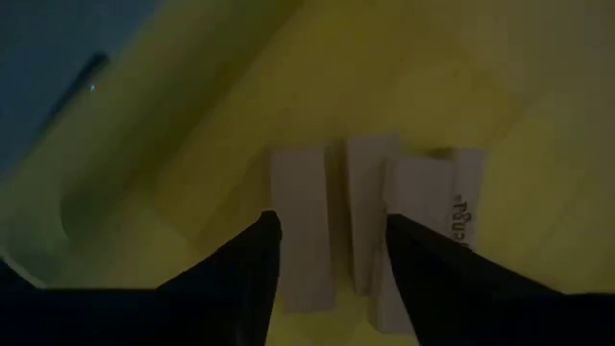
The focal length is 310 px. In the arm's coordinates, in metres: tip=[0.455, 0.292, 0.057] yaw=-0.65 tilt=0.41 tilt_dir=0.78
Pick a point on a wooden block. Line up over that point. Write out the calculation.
Wooden block: pixel (306, 284)
Spot straight below the gripper: (328, 222)
Gap right in the image ≈ -0.010 m
Gap up in the image ≈ -0.029 m
Image right, in the arm's axes = (cos(yaw), sin(yaw)) = (cos(-0.65), sin(-0.65)) = (0.796, -0.605)
Image up, in the arm's axes = (-sin(yaw), cos(yaw)) = (0.605, 0.796)
Move = gap right × image right + gap up × image up = -0.010 × (0.796, -0.605) + (-0.029) × (0.605, 0.796) = (-0.026, -0.017) m
Target = tip + move = (0.455, 0.292) + (-0.026, -0.017) = (0.429, 0.275) m
Distance to move = √((-0.026)² + (-0.017)²) = 0.031 m
Lined up before the move (within 0.02 m)? 0.031 ≥ 0.02, so no
